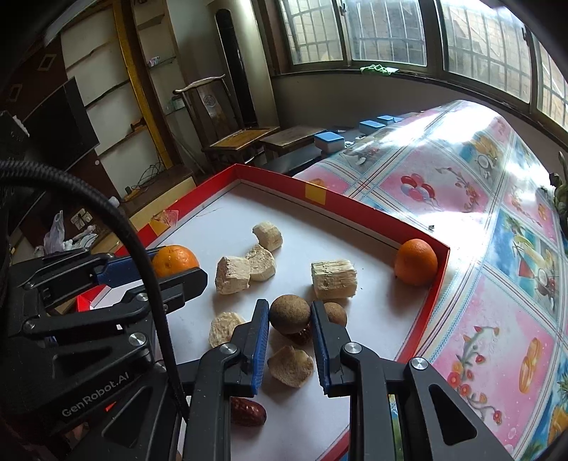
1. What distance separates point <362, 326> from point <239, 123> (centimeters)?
Around 182.2 cm
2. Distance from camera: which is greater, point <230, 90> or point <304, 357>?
Point <230, 90>
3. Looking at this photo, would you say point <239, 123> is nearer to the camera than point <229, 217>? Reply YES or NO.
NO
